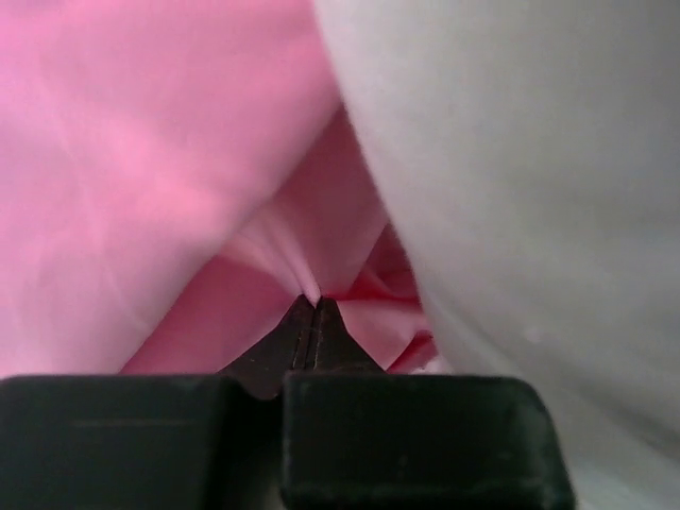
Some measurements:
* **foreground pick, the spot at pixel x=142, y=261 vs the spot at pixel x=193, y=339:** spot at pixel x=142, y=261
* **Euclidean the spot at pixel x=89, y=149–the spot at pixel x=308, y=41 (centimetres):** 6.4
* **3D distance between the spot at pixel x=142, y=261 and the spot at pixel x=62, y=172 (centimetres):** 3.2
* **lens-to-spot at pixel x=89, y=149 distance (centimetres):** 11.0
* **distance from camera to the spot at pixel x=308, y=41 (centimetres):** 10.5
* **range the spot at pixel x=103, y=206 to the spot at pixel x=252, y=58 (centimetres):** 5.8
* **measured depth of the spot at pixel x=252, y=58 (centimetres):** 10.5
